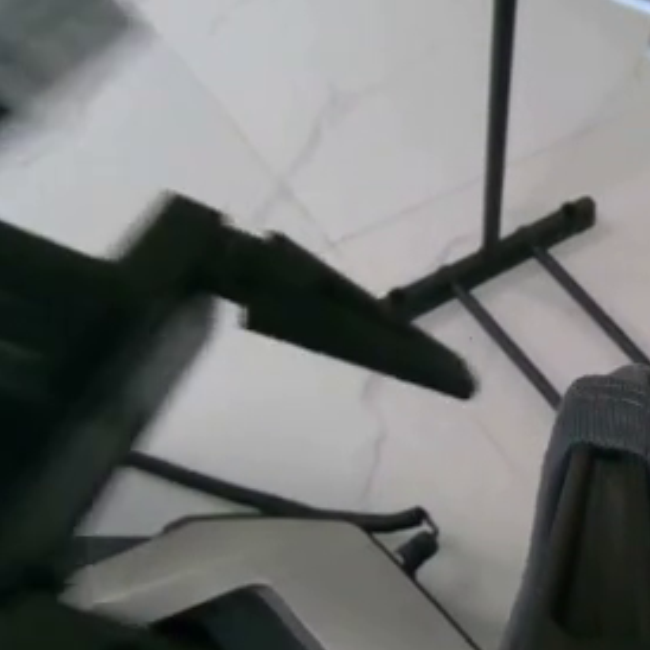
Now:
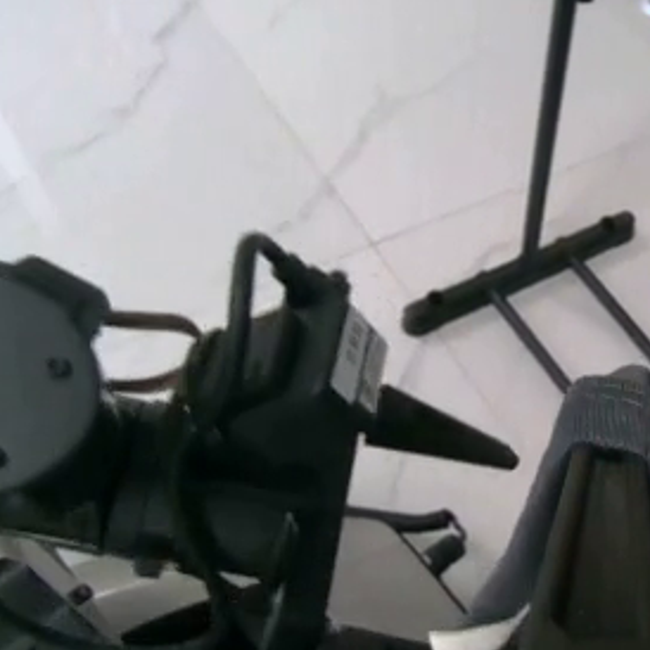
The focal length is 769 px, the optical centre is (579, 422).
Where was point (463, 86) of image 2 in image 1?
[415, 80]
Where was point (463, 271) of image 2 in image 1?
[424, 267]
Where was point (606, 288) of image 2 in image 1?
[571, 276]
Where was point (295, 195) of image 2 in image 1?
[250, 199]
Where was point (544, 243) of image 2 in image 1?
[505, 233]
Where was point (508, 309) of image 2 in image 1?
[473, 303]
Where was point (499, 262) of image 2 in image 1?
[460, 255]
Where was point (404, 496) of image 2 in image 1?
[376, 499]
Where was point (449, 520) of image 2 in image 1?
[422, 518]
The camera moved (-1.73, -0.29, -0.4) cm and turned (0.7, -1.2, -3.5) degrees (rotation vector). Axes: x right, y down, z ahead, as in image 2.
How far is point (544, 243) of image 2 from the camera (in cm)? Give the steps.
Same point in image 1: (505, 233)
Lens distortion: small
Without the rotation = (505, 233) rotated by (-0.7, 1.2, 3.5) degrees = (533, 240)
Disparity in x = 533 - 544 = -11 px
Pixels from centre = 533 - 579 = -46 px
Depth = (focal length × move right - pixels from centre × move ahead) / disparity = (769 × (-1.73) - (-46) × (-0.4)) / (-11) = (-1330.37 - 18.4) / (-11) = -1348.77 / (-11) = 122.6 cm
